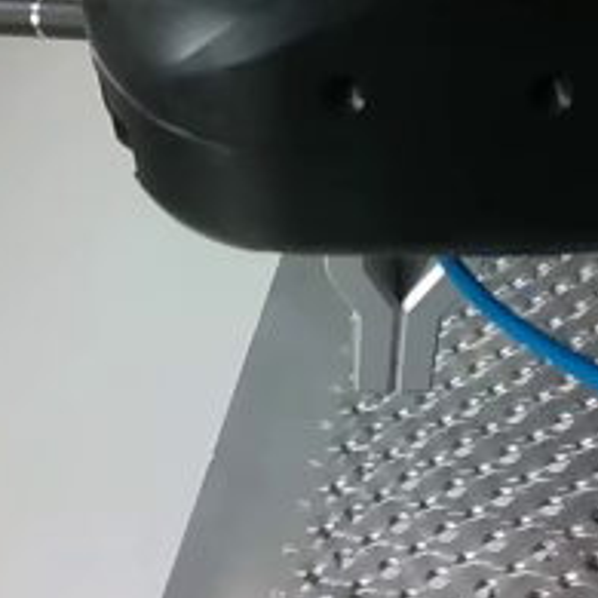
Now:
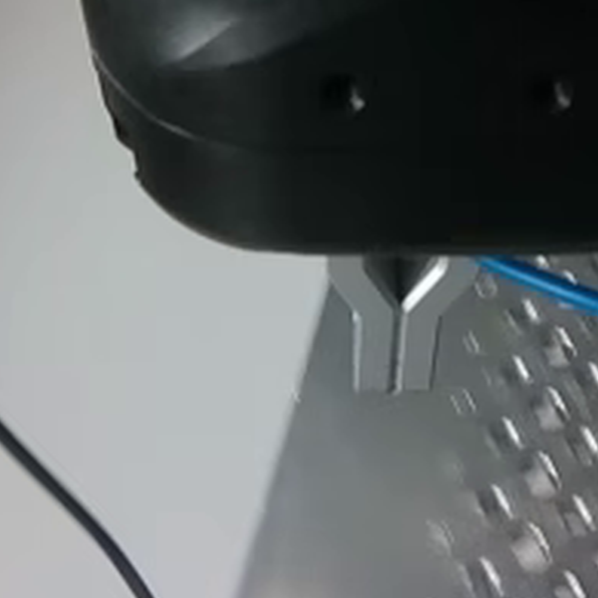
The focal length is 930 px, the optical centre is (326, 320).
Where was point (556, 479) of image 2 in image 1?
out of view
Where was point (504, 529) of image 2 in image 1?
out of view
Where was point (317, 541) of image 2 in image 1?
out of view
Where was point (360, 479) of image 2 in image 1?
out of view
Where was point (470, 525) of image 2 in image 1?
out of view
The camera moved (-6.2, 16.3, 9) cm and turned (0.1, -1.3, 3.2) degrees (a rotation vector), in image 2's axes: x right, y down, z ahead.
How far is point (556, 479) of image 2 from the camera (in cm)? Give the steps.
In image 1: out of view, so can't triangulate
Depth by eye ≈ 24.0 cm
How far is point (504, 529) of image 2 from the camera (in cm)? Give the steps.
In image 1: out of view, so can't triangulate
Depth by eye ≈ 23.6 cm
